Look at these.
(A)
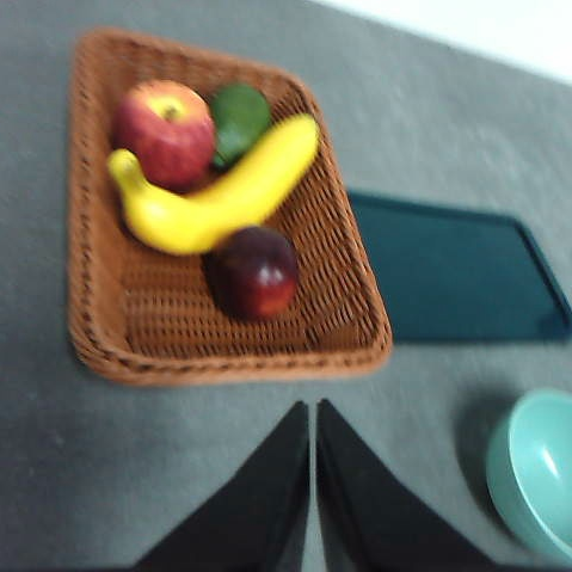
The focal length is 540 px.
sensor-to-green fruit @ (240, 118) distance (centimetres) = 41.6
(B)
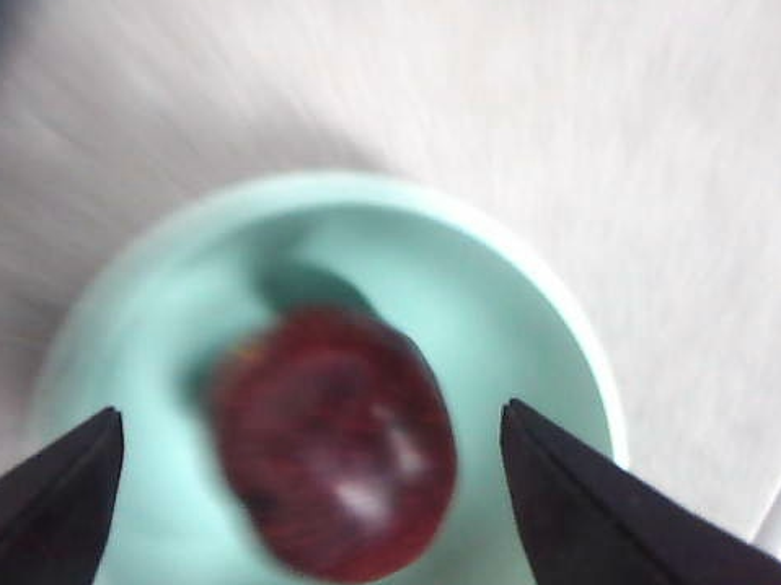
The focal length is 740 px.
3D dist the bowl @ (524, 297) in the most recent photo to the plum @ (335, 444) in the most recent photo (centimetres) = 5.1
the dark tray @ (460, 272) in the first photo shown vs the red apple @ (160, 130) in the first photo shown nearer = red apple
